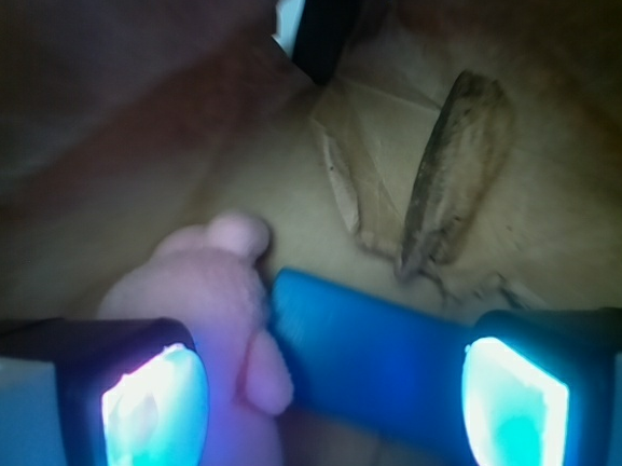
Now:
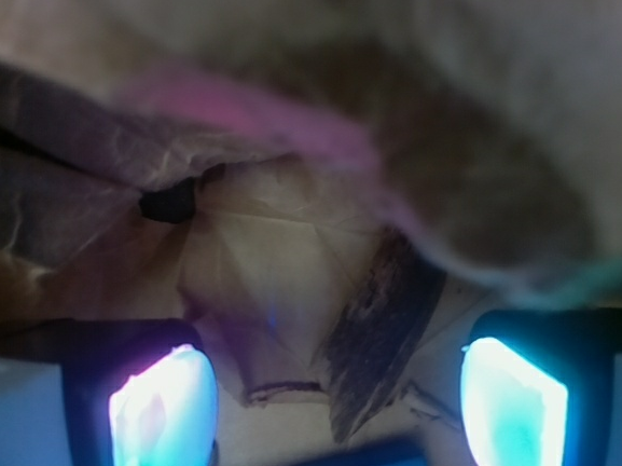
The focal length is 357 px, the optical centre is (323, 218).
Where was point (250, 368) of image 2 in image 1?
[361, 214]
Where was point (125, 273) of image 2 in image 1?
[256, 112]
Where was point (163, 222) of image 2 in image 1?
[302, 77]
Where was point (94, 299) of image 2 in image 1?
[225, 123]
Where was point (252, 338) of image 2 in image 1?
[367, 190]
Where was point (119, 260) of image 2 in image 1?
[254, 99]
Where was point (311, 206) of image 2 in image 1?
[444, 90]
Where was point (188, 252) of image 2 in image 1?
[320, 105]
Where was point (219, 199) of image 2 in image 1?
[360, 66]
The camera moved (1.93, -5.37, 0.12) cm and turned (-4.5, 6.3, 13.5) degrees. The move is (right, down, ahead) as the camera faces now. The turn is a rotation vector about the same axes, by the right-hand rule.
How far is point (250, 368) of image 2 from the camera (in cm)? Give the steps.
Same point in image 1: (361, 214)
Lens distortion: small
With the camera's turn undone = (361, 214) rotated by (4.5, -6.3, -13.5) degrees = (317, 182)
Disparity in y = 182 − 368 = -186 px
Pixels from centre = 182 − 218 = -36 px
Depth = (focal length × move down − pixels from centre × move ahead) / disparity = (357 × (-5.37) − (-36) × 0.12) / (-186) = (-1917.09 − (-4.32)) / (-186) = -1912.77 / (-186) = 10.3 cm
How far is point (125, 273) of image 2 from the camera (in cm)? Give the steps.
Same point in image 1: (256, 112)
Lens distortion: small
With the camera's turn undone = (256, 112) rotated by (4.5, -6.3, -13.5) degrees = (184, 102)
Disparity in y = 102 − 273 = -171 px
Pixels from centre = 102 − 218 = -116 px
Depth = (focal length × move down − pixels from centre × move ahead) / disparity = (357 × (-5.37) − (-116) × 0.12) / (-171) = (-1917.09 − (-13.92)) / (-171) = -1903.17 / (-171) = 11.1 cm
